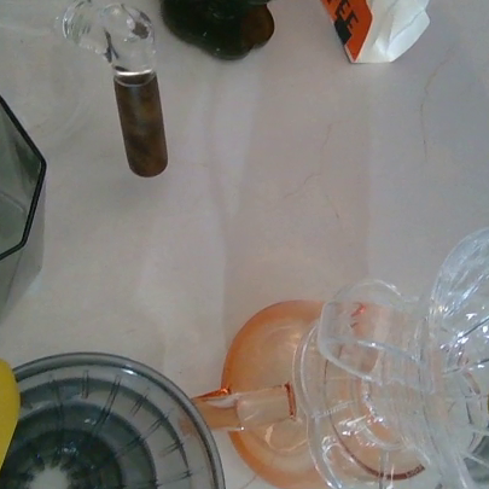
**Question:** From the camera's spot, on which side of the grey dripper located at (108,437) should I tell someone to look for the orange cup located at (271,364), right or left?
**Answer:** right

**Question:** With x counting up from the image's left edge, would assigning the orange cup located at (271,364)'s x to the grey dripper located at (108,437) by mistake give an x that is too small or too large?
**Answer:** too large

